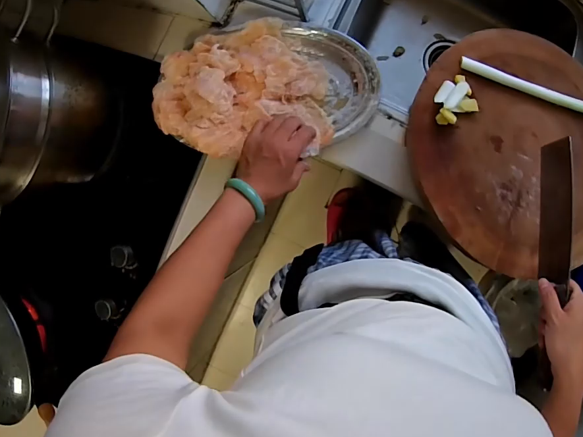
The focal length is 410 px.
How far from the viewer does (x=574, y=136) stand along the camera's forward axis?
500mm

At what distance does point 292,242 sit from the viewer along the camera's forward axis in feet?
4.90

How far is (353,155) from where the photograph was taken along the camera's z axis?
0.60 meters

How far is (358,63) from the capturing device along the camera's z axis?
1.878ft

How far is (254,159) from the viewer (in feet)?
1.72

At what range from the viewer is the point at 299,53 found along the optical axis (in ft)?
1.93

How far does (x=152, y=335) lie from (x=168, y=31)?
1.752 ft

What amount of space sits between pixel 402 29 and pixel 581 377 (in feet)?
2.37

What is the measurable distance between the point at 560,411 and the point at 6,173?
2.326 ft

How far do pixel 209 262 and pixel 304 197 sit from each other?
3.308ft

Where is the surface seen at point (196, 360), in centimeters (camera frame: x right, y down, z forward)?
(-35.4, 53.2, 143.5)

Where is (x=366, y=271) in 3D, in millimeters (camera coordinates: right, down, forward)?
(80, 55, 422)

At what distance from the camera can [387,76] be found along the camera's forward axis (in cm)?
79.0

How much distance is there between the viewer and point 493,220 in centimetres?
51.2

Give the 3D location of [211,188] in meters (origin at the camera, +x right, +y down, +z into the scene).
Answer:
(-0.128, -0.049, 0.641)

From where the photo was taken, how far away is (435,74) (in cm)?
52.5

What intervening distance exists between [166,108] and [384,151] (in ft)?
1.11
